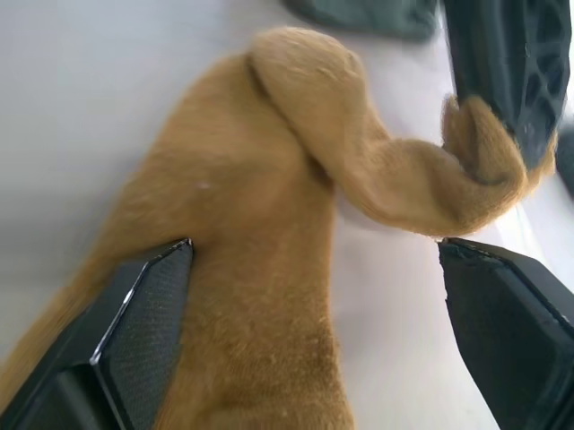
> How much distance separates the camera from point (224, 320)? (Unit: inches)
Around 3.6 in.
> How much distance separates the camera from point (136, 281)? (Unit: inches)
Around 2.7 in.
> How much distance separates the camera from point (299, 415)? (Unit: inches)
Around 3.5 in.
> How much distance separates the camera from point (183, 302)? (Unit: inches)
Around 3.5 in.
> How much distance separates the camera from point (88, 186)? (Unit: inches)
Around 3.9 in.
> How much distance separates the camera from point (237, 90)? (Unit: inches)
Around 4.5 in.
